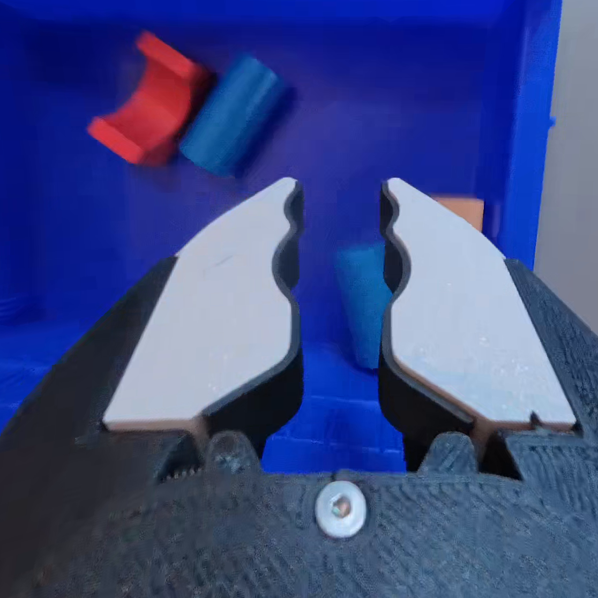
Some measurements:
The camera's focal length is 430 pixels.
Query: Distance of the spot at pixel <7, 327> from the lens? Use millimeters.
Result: The camera is 281 mm from the spot at pixel <7, 327>.
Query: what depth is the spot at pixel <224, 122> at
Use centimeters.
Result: Maybe 20.5 cm.
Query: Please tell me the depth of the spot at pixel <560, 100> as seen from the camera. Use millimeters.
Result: 195 mm, roughly.
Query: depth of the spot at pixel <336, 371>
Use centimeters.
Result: Looks like 24.1 cm.
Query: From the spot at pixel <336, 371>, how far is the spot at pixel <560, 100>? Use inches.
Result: About 7.3 in apart.
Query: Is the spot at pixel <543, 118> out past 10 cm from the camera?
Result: yes
